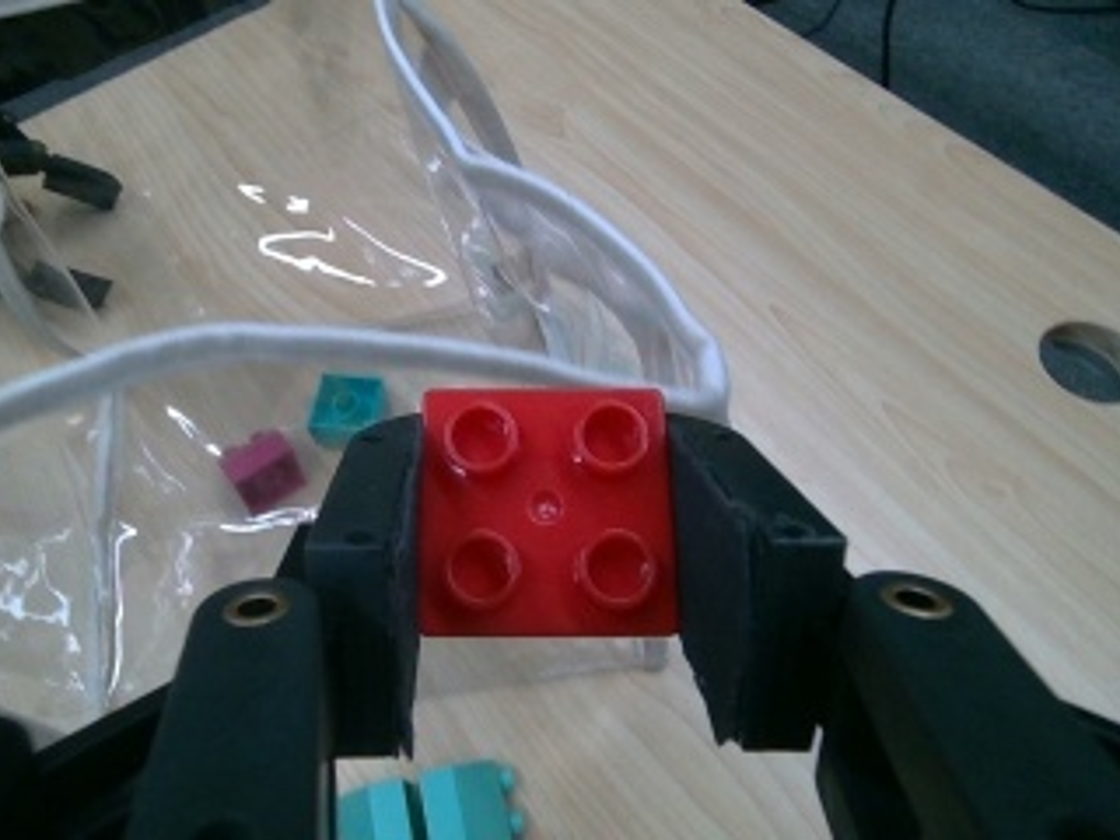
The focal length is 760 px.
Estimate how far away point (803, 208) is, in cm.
43.8
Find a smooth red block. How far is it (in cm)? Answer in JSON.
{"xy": [544, 505], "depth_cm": 9.8}
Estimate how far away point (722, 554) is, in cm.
8.0
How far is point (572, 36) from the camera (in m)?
0.524
